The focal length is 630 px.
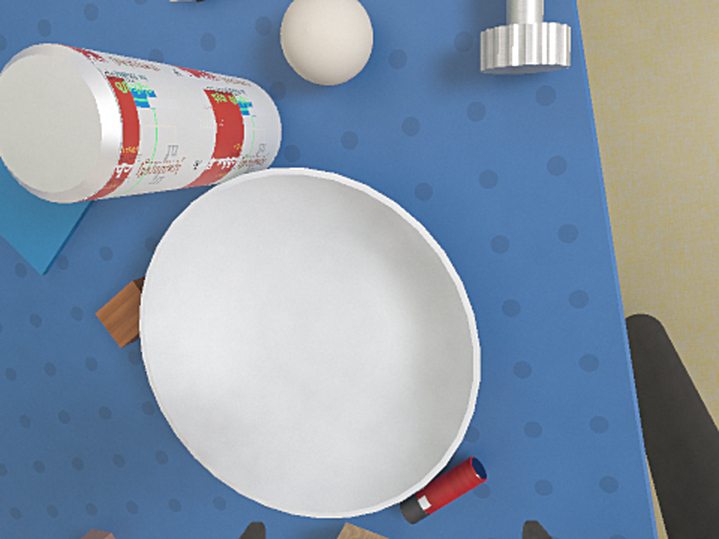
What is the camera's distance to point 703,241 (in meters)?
1.120

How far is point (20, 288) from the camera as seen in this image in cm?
40.8

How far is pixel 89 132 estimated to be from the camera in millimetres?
211

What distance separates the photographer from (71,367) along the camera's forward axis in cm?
40.9

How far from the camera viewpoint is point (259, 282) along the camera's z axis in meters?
0.350

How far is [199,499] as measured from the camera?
0.398 m

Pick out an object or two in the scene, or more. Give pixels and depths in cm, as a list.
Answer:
- tile [21, 211]: 39.1 cm
- battery [444, 490]: 33.0 cm
- can [125, 125]: 21.4 cm
- bowl [309, 343]: 34.9 cm
- block [123, 313]: 37.0 cm
- ball [327, 39]: 27.5 cm

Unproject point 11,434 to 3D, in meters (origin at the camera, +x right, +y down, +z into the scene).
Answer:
(-0.234, 0.112, 0.436)

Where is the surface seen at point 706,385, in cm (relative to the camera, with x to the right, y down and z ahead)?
(65.8, 22.0, 116.7)

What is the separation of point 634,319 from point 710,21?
1.752 feet

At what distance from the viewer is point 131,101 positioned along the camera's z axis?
218mm

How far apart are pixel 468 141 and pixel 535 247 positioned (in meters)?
0.061

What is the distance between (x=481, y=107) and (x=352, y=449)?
0.191 metres

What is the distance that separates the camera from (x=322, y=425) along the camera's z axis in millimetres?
353

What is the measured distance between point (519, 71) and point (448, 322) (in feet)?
0.395
